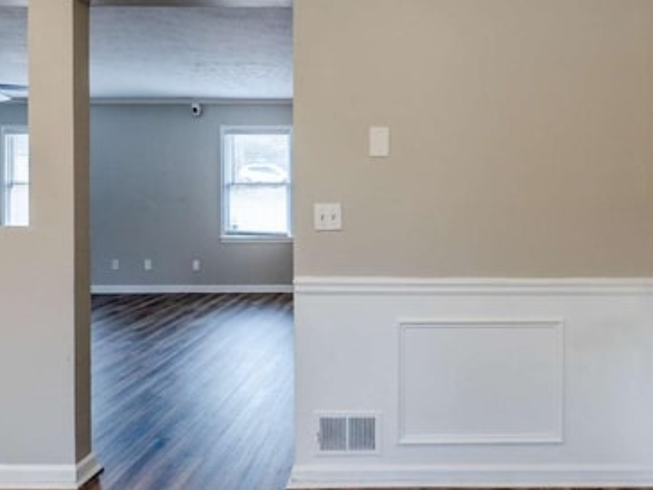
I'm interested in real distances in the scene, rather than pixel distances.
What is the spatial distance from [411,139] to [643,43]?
1048 millimetres

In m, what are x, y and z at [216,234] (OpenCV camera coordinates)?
(-1.36, -0.16, 7.82)

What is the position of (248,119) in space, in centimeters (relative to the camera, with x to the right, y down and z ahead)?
(-96, -160, 759)

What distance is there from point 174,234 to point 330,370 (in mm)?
5774

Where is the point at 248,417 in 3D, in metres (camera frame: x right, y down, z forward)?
(-0.41, 0.94, 3.43)

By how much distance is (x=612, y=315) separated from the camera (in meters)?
2.33

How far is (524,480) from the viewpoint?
2.41 meters

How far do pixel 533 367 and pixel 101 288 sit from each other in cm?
690

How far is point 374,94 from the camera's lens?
2394 mm

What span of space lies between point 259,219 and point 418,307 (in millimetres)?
5510

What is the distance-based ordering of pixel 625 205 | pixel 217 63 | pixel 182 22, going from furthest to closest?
pixel 217 63, pixel 182 22, pixel 625 205

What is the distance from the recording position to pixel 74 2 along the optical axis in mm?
2570

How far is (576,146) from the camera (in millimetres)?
2290

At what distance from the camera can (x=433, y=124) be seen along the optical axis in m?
2.37

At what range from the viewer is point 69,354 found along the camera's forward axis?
267 cm

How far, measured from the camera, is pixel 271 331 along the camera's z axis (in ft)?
18.6

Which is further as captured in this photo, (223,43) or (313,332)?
(223,43)

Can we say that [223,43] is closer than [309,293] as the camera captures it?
No

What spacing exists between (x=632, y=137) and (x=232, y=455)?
90.7 inches

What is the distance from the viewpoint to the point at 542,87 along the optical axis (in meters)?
2.29

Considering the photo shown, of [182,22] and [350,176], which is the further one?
[182,22]

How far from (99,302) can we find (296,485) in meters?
5.57

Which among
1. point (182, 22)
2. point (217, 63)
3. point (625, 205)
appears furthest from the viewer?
point (217, 63)
